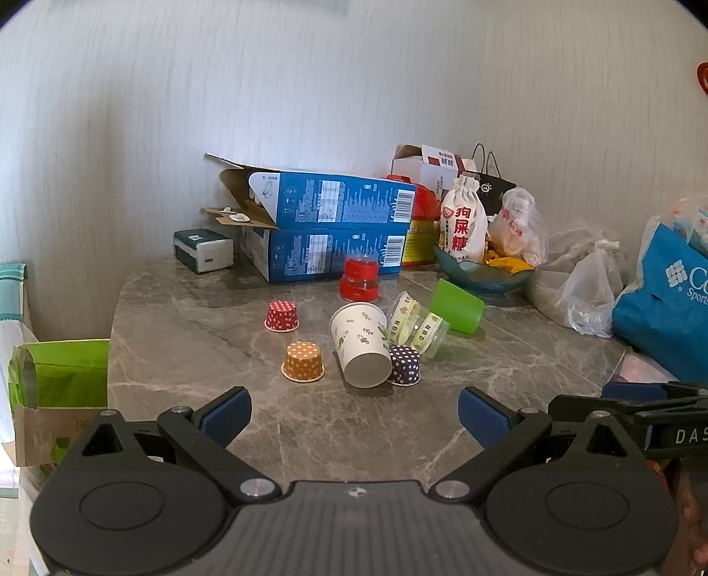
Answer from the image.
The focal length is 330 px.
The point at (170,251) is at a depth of 69cm.
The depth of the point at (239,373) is 36cm.
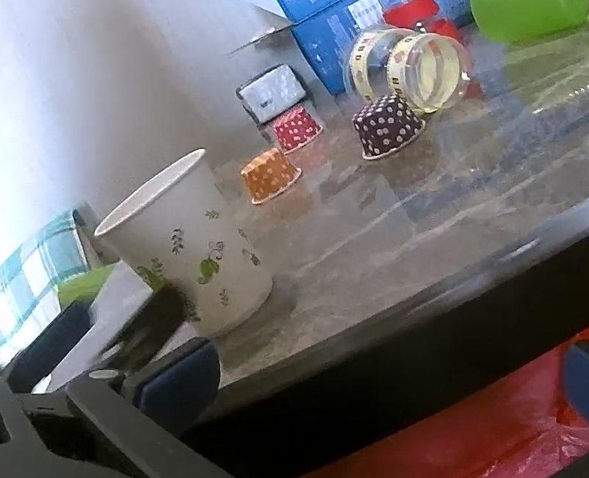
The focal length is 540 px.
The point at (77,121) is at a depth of 98cm.
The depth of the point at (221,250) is 27cm.
